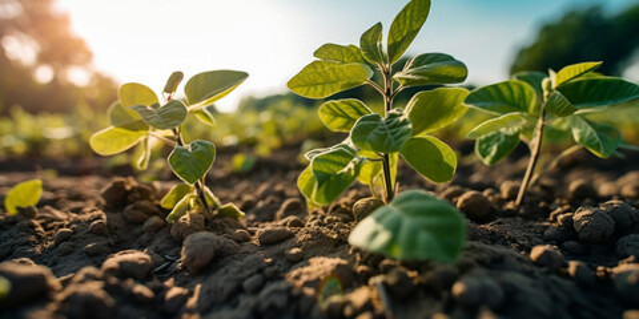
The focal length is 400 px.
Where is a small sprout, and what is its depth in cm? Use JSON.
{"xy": [168, 129], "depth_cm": 27.7}
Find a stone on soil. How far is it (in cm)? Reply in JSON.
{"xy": [128, 265], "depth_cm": 23.8}
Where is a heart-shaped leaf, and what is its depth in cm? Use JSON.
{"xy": [413, 229], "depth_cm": 18.4}
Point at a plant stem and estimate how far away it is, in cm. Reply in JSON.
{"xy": [385, 112], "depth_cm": 26.5}
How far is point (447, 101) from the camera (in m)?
0.256
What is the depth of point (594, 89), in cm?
27.0
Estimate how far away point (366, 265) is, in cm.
23.0
